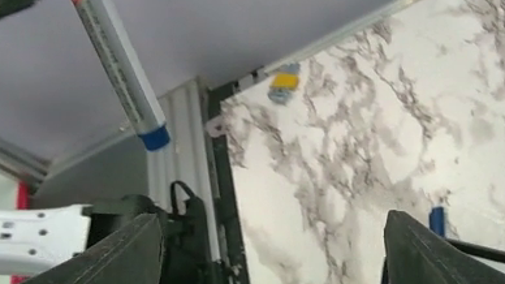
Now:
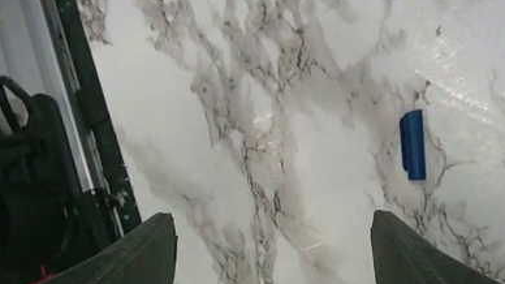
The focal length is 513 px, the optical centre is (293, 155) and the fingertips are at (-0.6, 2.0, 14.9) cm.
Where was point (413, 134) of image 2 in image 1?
[437, 223]
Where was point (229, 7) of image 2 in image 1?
[324, 146]
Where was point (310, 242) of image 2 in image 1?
out of view
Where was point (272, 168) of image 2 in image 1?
[343, 246]
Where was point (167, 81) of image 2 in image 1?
[279, 190]
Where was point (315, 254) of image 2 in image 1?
out of view
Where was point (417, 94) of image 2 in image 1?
[441, 199]
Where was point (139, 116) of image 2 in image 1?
[258, 212]
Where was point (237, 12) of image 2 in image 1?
[329, 149]
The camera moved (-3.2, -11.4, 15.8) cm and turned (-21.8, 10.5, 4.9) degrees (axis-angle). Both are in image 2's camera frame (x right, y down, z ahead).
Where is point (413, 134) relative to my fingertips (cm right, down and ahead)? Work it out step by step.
Match in image 1: (437, 223)
Lens distortion: small
Without the rotation = (437, 223) rotated by (21.8, -10.5, -4.9) degrees = (338, 17)
Parallax in y = 17 - 134 = -117 px
Pixels from centre = 17 - 155 = -138 px
Depth = (focal length * move down - pixels from centre * move ahead) / parallax = (513 * (-11.4) - (-138) * 15.8) / (-117) = (-5848.2 - (-2180.4)) / (-117) = -3667.8 / (-117) = 31.3 cm
Right of the camera = (x - centre x) * depth / focal length = (413 - 293) * 31.3 / 513 = 7.3 cm
Down from the camera = (y - centre y) * depth / focal length = (134 - 155) * 31.3 / 513 = -1.3 cm
Offset = (right, down, depth) - fingertips = (7.3, -1.3, 31.3) - (-0.6, 2.0, 14.9) = (7.9, -3.3, 16.4) cm
Would closing now pinch that exact spot? no
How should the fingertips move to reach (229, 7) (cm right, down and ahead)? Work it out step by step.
Match in image 1: (324, 146)
Lens distortion: small
Without the rotation = (324, 146) rotated by (21.8, -10.5, -4.9) degrees = (217, -60)
Parallax in y = -60 - 7 = -67 px
Pixels from centre = -60 - 155 = -215 px
Depth = (focal length * move down - pixels from centre * move ahead) / parallax = (513 * (-11.4) - (-215) * 15.8) / (-67) = (-5848.2 - (-3397)) / (-67) = -2451.2 / (-67) = 36.6 cm
Right of the camera = (x - centre x) * depth / focal length = (229 - 293) * 36.6 / 513 = -4.6 cm
Down from the camera = (y - centre y) * depth / focal length = (7 - 155) * 36.6 / 513 = -10.6 cm
Offset = (right, down, depth) - fingertips = (-4.6, -10.6, 36.6) - (-0.6, 2.0, 14.9) = (-4.0, -12.6, 21.7) cm
Would closing now pinch that exact spot? no
